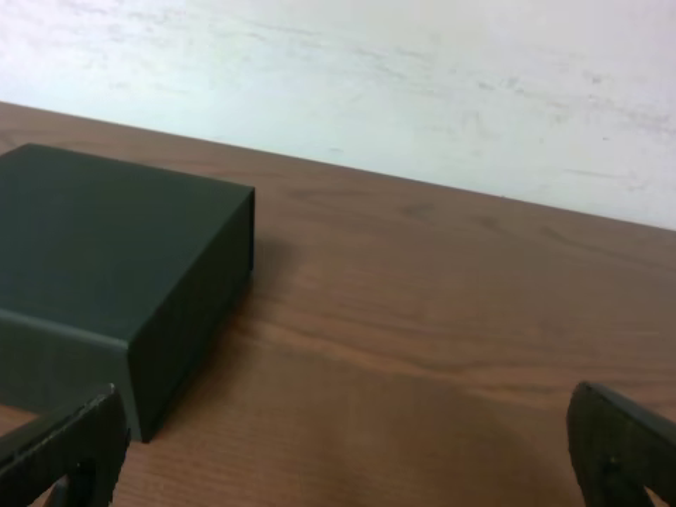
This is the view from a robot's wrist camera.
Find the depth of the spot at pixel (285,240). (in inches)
Looks like 18.0 in.

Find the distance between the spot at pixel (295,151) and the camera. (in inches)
I'd say 25.3 in.

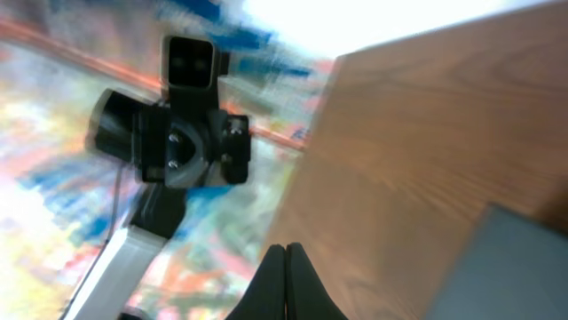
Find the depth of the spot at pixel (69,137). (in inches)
Looks like 42.7 in.

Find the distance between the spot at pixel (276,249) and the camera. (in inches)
I'd say 3.5 in.

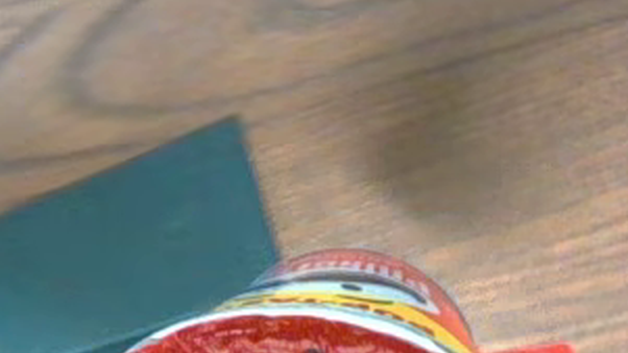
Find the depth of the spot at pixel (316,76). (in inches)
Looks like 11.5 in.

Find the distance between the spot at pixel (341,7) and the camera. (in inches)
I'd say 11.5 in.

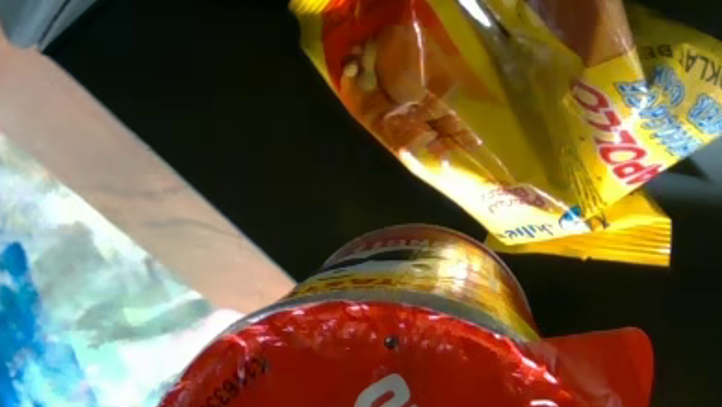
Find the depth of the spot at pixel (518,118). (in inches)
Looks like 6.0 in.

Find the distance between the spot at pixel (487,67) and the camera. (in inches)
I'd say 5.8 in.

